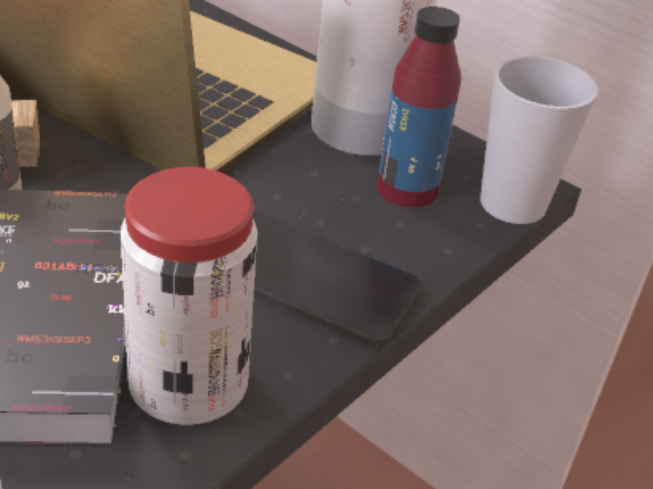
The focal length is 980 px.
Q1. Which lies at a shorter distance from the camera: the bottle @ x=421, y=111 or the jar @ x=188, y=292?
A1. jar

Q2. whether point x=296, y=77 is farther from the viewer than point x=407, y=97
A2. Yes

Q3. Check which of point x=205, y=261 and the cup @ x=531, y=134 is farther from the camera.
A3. cup @ x=531, y=134

